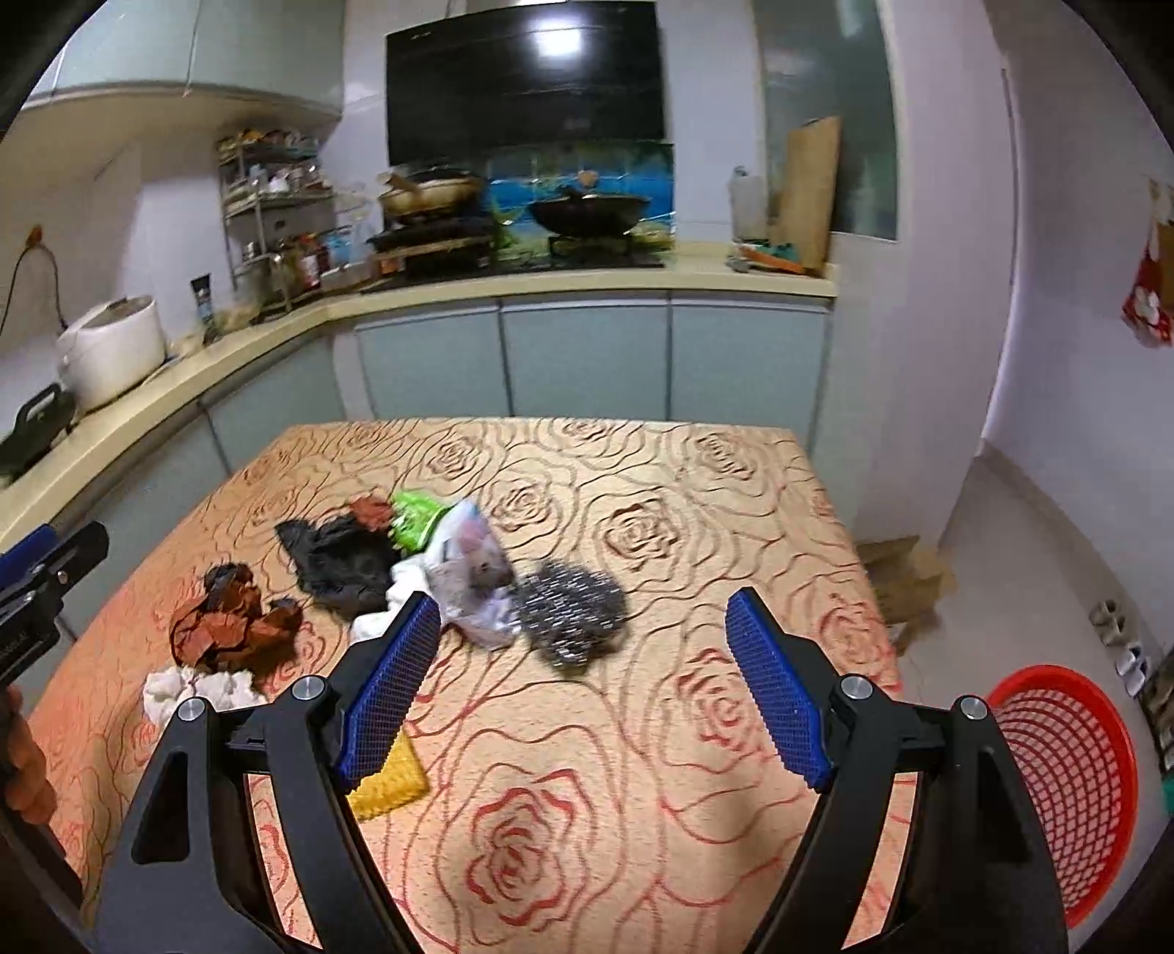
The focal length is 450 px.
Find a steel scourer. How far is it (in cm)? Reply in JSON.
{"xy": [569, 610], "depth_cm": 21.9}
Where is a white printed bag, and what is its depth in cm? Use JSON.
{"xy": [470, 569], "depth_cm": 22.2}
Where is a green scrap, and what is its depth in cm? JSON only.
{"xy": [415, 518], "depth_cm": 32.1}
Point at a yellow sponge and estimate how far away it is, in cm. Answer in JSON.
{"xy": [389, 782], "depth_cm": 16.2}
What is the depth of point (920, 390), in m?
0.673
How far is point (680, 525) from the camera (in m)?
0.330
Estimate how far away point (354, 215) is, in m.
1.201
